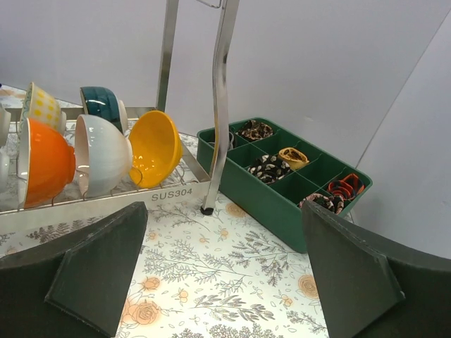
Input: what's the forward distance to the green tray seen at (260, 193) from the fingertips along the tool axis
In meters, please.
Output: 0.193 m
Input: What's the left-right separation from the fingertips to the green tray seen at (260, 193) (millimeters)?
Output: right by 59 mm
